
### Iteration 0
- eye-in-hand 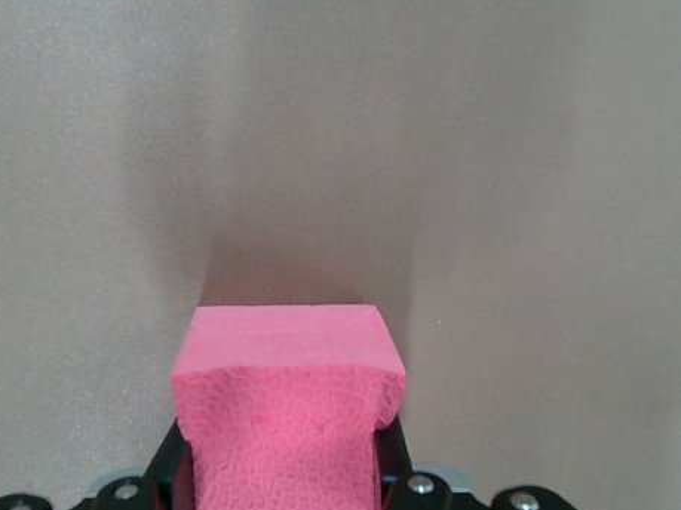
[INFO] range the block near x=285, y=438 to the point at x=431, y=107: 114 millimetres.
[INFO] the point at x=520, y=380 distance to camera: 216 millimetres.

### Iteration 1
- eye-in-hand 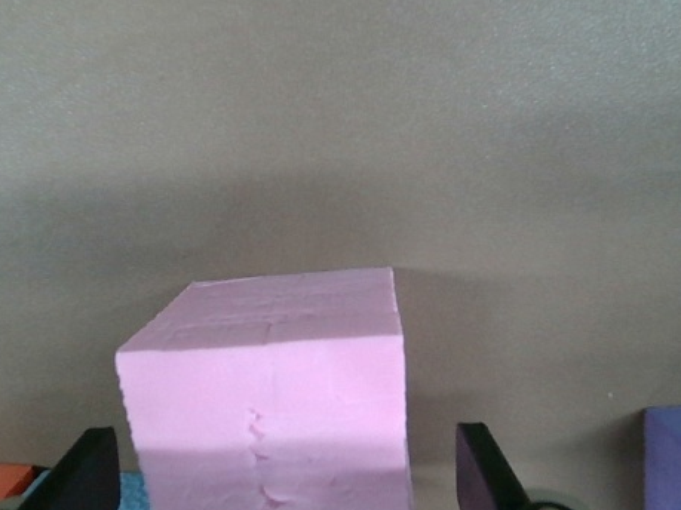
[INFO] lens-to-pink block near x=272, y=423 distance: 126 millimetres.
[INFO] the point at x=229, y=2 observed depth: 162 millimetres.
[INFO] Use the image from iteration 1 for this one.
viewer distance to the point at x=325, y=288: 161 millimetres.
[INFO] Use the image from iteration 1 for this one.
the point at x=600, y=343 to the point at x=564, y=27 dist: 96 millimetres.
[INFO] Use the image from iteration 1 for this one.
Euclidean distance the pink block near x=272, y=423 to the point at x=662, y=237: 127 millimetres.
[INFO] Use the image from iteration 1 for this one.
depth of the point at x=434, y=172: 171 millimetres.
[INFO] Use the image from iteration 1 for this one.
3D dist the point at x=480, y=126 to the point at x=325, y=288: 65 millimetres.
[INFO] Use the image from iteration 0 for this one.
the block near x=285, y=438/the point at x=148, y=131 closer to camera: The block near x=285, y=438.
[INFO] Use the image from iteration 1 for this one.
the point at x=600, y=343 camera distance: 181 millimetres.
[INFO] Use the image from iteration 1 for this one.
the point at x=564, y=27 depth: 160 millimetres.
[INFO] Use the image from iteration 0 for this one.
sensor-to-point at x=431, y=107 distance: 189 millimetres.
